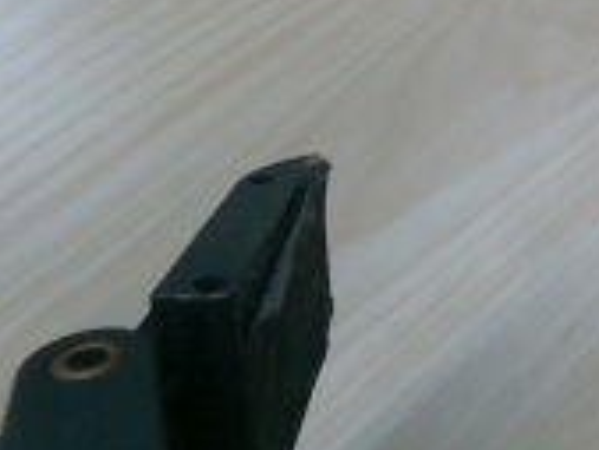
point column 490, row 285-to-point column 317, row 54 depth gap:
3.6 centimeters
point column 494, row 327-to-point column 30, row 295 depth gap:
2.3 centimeters
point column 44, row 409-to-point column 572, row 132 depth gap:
9.7 centimeters
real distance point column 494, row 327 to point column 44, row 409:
9.9 centimeters
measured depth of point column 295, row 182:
9.2 centimeters
